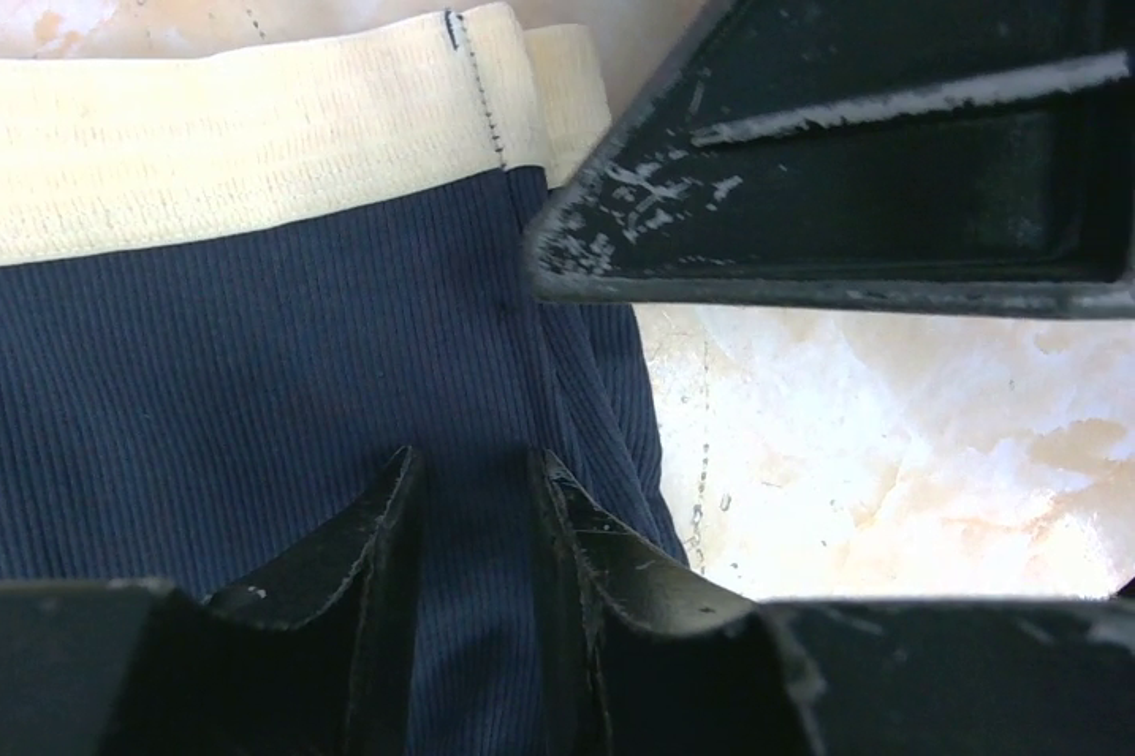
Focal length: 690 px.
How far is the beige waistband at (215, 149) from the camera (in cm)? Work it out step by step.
Physical size ≈ 3.4 cm
Endpoints: (207, 59), (224, 235)
Size in the image = sqrt((224 - 207)^2 + (235 - 59)^2) = 177 px
Distance = focal length * physical size / size in the image = 690 * 3.4 / 177 = 13.3 cm
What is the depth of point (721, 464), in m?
0.17
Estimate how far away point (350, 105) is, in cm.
13.6
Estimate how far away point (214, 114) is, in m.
0.13
